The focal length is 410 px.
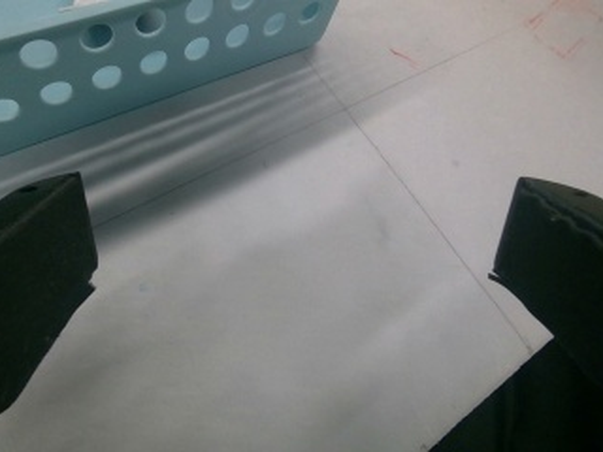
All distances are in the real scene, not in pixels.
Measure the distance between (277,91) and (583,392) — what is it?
142 millimetres

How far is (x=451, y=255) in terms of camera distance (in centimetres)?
14.4

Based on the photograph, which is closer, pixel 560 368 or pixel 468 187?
pixel 560 368

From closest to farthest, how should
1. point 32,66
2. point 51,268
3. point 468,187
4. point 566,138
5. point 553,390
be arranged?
point 51,268, point 32,66, point 553,390, point 468,187, point 566,138

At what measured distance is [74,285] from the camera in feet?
0.236

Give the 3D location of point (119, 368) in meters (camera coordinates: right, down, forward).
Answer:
(-0.049, 0.038, 0.105)

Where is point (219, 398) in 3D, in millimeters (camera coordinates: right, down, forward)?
(-22, 47, 109)

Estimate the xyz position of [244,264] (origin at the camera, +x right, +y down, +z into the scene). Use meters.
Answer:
(-0.018, 0.012, 0.124)

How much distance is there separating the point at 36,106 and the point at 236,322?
3.27 inches

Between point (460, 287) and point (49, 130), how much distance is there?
0.463 ft

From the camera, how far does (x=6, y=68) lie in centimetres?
9.1

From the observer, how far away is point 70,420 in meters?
0.097

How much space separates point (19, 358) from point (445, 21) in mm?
205

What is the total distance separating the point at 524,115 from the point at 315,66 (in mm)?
91

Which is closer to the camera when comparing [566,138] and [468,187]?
[468,187]

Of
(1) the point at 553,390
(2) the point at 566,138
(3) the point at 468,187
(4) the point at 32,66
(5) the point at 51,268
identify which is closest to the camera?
(5) the point at 51,268

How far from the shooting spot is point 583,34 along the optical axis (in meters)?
0.209

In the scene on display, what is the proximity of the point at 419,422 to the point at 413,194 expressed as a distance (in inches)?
2.91

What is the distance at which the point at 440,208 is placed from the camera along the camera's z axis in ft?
0.493

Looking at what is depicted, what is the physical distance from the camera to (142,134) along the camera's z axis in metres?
0.132

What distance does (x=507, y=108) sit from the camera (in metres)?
0.178

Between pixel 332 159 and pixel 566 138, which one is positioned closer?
pixel 332 159

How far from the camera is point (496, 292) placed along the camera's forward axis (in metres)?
0.143
